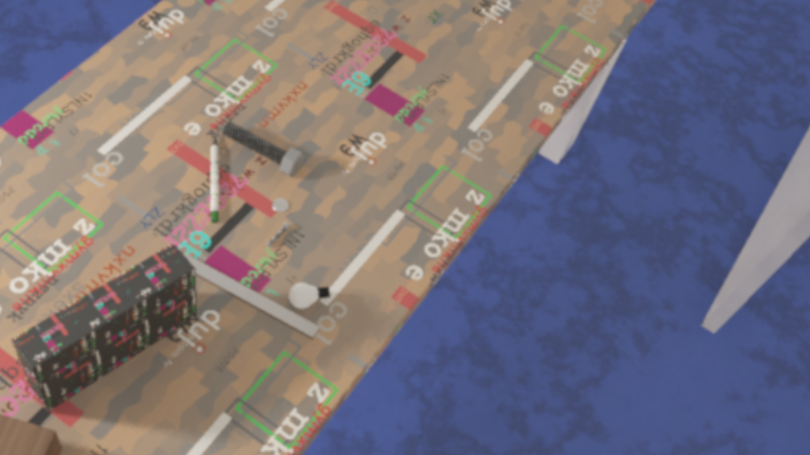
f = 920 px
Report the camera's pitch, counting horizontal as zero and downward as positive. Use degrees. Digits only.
54
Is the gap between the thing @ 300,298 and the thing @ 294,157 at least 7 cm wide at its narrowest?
yes
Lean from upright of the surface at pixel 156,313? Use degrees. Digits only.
0
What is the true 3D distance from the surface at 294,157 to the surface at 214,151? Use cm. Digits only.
10
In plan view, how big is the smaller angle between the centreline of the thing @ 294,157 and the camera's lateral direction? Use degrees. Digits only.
27
